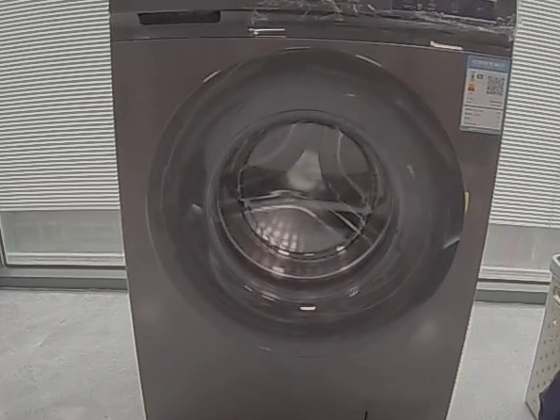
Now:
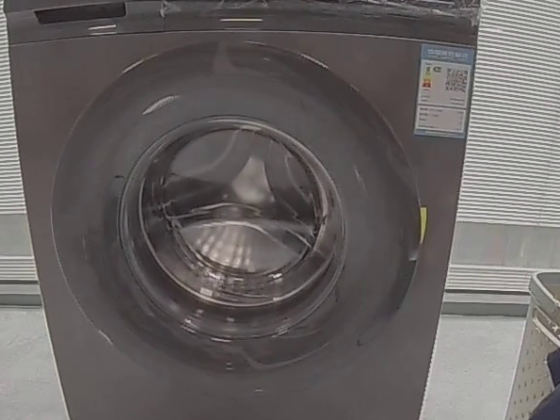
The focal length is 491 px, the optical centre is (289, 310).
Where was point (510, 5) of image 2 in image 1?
[528, 7]
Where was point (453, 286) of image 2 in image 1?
[484, 273]
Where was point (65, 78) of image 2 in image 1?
[160, 74]
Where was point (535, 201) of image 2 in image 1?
[551, 195]
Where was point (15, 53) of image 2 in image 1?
[114, 51]
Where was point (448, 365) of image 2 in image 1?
[477, 343]
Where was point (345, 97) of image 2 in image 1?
[403, 98]
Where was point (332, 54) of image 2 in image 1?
[393, 62]
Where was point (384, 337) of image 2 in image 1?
[428, 306]
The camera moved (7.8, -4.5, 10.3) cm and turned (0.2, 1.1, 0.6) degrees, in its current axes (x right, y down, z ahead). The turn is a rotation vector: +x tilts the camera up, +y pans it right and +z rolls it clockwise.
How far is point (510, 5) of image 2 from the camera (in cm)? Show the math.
Match in image 1: (528, 7)
Lens distortion: too large to triangulate
Depth: about 114.4 cm
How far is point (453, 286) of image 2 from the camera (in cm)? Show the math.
Match in image 1: (484, 273)
Lens distortion: too large to triangulate
Depth: about 152.0 cm
